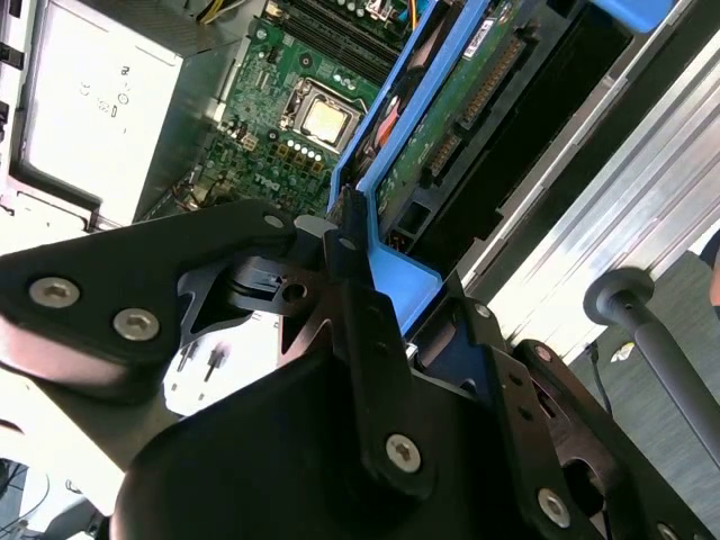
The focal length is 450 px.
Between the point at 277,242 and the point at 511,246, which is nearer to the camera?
the point at 277,242

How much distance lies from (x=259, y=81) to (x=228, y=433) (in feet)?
1.303

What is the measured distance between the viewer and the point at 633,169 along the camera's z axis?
1.497 feet

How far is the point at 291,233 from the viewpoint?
0.355 feet

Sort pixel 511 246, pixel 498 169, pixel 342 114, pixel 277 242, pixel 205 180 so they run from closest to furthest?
1. pixel 277 242
2. pixel 498 169
3. pixel 511 246
4. pixel 342 114
5. pixel 205 180

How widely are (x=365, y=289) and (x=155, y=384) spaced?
4.5 centimetres

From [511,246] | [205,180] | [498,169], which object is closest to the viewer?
[498,169]

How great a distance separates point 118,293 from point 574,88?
0.116m

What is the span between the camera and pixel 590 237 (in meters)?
0.498

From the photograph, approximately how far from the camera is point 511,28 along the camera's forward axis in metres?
0.113

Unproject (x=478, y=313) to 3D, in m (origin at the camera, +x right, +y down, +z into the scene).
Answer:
(0.033, 0.013, 0.124)

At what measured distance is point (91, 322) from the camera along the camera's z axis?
6.4cm

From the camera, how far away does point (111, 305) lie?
6.8cm

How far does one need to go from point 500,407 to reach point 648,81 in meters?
0.257

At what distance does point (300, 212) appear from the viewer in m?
0.465

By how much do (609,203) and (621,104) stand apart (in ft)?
0.808

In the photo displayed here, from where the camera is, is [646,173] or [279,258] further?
[646,173]

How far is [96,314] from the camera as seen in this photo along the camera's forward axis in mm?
65

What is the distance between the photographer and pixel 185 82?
288mm

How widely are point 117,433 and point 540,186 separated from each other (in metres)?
0.287

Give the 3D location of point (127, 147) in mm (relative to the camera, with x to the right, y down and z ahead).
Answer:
(-152, -79, 291)

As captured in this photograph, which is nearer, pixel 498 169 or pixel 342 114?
pixel 498 169

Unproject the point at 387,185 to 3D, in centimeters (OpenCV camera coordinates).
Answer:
(1.0, -2.8, 15.3)
